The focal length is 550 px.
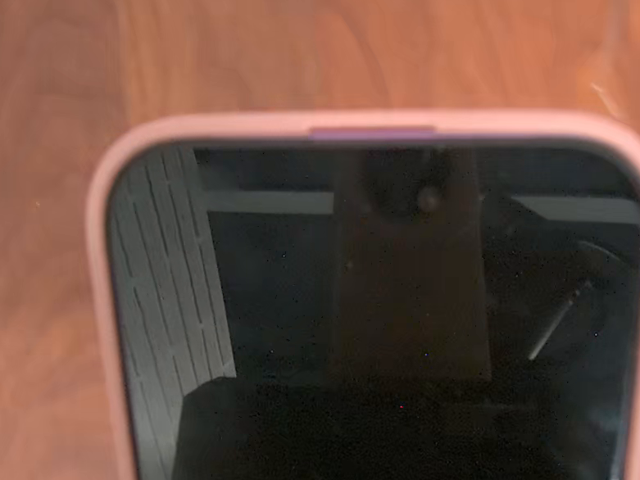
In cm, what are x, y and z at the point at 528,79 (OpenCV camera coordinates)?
(7.4, -5.1, 19.6)

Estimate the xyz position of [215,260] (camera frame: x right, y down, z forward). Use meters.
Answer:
(-0.014, 0.003, 0.079)

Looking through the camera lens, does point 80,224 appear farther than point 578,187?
Yes

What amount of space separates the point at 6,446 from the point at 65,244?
0.059 meters

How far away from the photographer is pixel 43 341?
0.174 m

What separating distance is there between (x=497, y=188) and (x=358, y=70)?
0.421 feet

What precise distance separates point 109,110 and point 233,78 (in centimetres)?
3.8

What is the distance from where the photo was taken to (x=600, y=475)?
2.76 inches

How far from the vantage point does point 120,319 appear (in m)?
0.081

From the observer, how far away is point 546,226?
0.072 metres

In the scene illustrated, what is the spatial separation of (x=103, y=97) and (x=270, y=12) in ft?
0.187

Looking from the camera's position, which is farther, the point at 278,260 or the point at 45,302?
the point at 45,302

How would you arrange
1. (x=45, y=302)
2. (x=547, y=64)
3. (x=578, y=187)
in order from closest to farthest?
1. (x=578, y=187)
2. (x=45, y=302)
3. (x=547, y=64)

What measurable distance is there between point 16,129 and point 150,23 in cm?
5.0

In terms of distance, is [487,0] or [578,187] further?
[487,0]

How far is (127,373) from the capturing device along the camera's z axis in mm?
81

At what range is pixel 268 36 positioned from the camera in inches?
7.49

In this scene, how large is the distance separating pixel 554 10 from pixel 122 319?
0.183 metres

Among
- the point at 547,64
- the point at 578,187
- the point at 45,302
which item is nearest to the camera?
the point at 578,187

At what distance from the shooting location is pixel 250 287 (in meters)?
0.078

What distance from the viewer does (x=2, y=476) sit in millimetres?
168

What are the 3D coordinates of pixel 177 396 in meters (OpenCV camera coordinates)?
(-0.020, 0.021, 0.079)

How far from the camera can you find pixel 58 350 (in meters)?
0.174
